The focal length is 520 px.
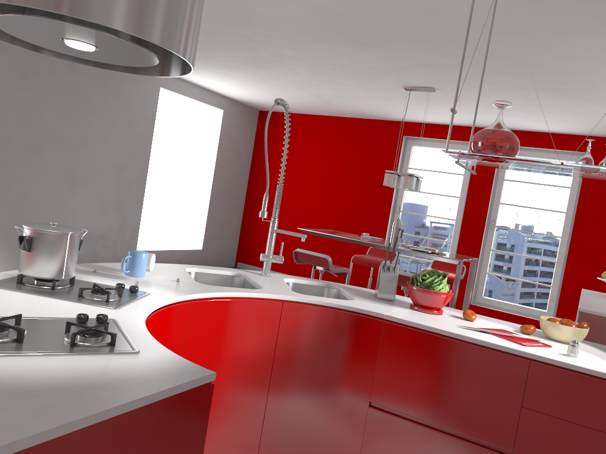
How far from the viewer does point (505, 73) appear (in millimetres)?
4326

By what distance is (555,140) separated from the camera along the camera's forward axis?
6.43 meters

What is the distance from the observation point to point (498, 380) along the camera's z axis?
206cm

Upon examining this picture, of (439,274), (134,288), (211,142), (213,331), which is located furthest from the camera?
(211,142)

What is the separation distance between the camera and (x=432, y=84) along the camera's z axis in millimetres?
5057

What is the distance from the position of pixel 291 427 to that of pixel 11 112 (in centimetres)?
432

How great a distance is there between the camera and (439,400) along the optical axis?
2172 millimetres

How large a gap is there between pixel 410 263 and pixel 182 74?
6090mm

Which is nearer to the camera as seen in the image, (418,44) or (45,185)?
(418,44)

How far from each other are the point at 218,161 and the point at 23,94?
10.2ft

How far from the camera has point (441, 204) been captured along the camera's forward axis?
7205 millimetres

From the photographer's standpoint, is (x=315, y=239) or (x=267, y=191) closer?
(x=267, y=191)

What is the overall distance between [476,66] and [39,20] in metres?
3.69

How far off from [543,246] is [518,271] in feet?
1.42

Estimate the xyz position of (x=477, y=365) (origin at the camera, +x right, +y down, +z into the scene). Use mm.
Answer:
(701, 556, 2103)

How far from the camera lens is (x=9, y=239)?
17.2 ft

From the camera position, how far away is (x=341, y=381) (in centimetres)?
237

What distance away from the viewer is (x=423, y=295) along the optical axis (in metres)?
2.45

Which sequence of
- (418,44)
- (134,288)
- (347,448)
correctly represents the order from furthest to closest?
(418,44) → (347,448) → (134,288)

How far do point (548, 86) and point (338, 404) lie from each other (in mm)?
3504

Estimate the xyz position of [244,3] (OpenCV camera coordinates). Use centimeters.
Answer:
(-41, -157, 368)

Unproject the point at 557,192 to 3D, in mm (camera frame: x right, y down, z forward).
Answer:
(3164, -430, 6518)
